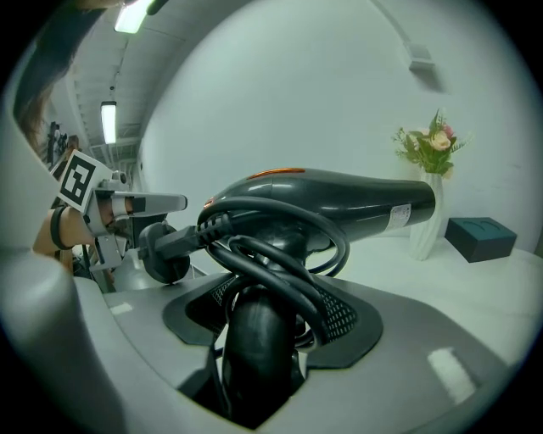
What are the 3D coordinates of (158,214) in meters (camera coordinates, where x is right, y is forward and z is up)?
(-0.159, 0.145, -0.003)

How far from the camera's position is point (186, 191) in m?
0.918

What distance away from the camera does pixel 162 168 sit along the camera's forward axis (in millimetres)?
1148

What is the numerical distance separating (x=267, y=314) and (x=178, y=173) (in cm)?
121.7

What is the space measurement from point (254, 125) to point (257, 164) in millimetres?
157

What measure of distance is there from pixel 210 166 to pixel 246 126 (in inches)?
12.56

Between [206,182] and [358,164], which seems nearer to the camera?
[358,164]

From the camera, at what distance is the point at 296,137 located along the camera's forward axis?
390 mm

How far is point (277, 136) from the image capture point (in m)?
0.423

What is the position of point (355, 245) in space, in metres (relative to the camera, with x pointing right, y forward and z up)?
(0.257, 0.343, -0.103)

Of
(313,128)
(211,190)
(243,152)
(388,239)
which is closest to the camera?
(388,239)

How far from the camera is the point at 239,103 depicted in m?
0.450

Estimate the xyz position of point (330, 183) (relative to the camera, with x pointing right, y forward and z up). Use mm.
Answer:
(50, 101, 24)

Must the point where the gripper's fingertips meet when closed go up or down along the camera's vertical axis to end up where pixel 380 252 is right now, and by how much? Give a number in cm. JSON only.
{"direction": "down", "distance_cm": 6.7}

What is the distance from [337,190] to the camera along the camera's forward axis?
9.9cm

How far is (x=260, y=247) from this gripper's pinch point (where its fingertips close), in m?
0.034

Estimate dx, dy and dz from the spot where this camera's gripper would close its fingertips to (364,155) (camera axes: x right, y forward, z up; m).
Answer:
(0.275, 0.198, 0.215)

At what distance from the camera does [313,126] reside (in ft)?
1.151

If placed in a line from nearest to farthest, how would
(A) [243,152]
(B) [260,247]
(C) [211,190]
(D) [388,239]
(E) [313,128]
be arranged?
(B) [260,247]
(D) [388,239]
(E) [313,128]
(A) [243,152]
(C) [211,190]

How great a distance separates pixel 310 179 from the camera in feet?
0.336

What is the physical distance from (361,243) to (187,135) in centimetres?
111.6

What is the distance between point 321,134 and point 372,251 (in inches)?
15.36

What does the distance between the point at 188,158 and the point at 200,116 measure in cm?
30.0

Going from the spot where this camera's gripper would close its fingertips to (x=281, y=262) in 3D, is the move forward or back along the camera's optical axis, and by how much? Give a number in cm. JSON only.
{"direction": "back", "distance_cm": 2.1}

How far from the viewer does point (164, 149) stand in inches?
39.53

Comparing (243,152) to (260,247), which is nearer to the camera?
(260,247)

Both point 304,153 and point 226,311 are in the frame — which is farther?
point 304,153
